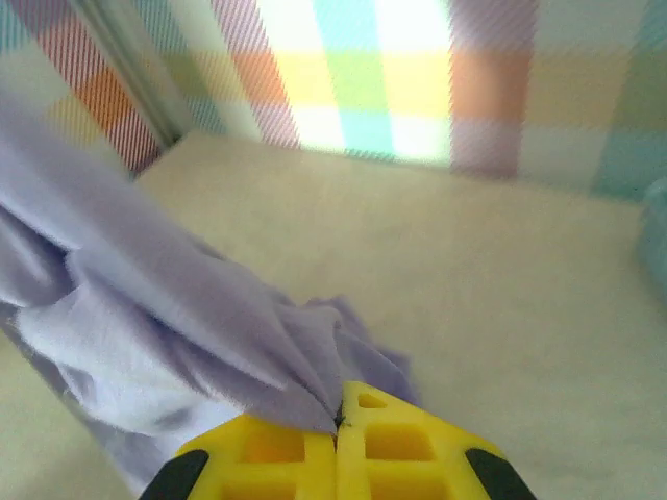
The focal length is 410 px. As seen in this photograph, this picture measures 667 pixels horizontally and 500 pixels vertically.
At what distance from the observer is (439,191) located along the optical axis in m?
0.553

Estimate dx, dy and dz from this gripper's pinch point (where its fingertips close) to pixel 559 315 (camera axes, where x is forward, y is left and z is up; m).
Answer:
(0.307, -0.225, -0.027)

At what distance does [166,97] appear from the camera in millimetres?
802

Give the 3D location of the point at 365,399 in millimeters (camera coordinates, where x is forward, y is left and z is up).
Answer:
(82, -7, -30)

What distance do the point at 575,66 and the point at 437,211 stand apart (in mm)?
212

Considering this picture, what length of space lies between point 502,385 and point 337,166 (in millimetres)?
402

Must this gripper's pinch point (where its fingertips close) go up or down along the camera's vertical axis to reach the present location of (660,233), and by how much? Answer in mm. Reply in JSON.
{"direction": "up", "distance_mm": 51}

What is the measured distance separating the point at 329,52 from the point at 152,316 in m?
0.540

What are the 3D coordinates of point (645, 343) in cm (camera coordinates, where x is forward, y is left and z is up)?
(36.3, -28.4, -8.2)

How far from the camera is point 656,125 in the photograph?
416mm

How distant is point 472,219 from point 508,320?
5.77 inches

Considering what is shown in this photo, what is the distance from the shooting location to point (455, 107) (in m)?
0.513

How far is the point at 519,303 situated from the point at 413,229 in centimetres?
15.7

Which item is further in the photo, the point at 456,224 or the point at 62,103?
the point at 62,103

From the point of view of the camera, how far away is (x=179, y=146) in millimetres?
807

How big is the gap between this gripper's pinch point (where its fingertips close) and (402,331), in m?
0.347

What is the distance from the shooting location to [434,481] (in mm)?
58

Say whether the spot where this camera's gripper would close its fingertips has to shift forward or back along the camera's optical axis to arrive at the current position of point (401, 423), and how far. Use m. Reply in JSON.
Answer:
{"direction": "back", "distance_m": 0.021}

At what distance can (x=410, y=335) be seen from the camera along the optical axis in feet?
1.386

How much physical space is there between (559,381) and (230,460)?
0.379 m

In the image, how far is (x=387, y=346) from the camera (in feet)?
1.381

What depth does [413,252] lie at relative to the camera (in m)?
0.494

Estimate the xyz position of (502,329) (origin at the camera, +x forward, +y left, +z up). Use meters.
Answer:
(0.403, -0.172, -0.077)

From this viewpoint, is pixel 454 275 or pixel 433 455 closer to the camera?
pixel 433 455

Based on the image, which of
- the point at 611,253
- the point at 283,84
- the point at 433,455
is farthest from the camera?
the point at 283,84

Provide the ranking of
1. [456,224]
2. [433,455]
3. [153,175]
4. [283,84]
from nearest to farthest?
[433,455], [456,224], [283,84], [153,175]

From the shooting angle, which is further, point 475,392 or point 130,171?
point 130,171
